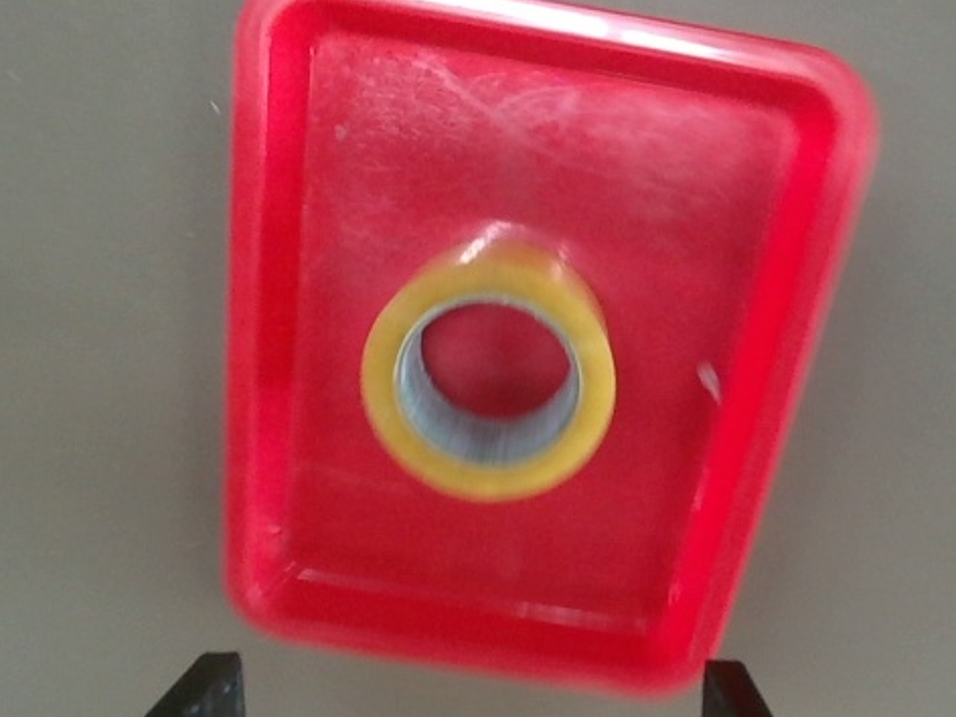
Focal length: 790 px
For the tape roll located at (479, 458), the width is 4.3in.
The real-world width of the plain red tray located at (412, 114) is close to 10.4in.
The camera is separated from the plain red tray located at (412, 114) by 13.9in.
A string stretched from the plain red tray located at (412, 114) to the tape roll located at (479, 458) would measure 6.3in.
